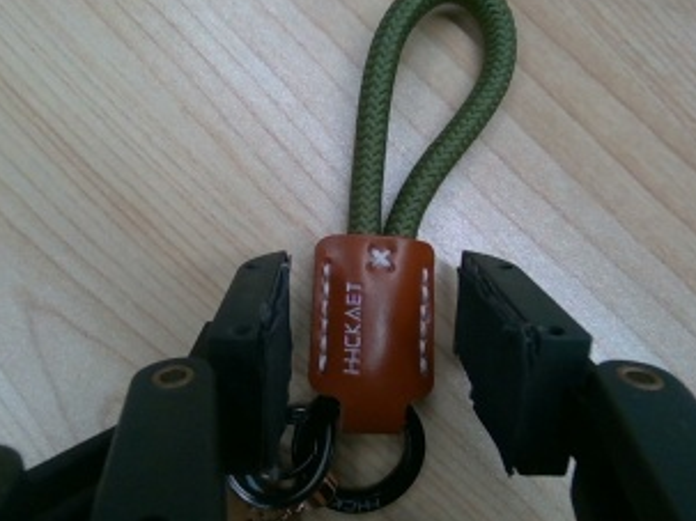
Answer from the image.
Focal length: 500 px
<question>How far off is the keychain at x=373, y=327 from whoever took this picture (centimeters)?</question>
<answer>It's roughly 9.7 cm from the lens.</answer>
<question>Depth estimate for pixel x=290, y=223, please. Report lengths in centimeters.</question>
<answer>11.3 cm from the camera.</answer>
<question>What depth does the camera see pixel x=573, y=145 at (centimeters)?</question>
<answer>Approximately 11.8 cm.</answer>
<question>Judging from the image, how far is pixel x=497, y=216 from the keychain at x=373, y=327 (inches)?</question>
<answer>I'd say 1.6 in.</answer>
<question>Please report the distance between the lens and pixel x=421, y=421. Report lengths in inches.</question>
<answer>The depth is 4.3 in.</answer>
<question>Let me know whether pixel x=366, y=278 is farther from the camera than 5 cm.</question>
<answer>yes</answer>
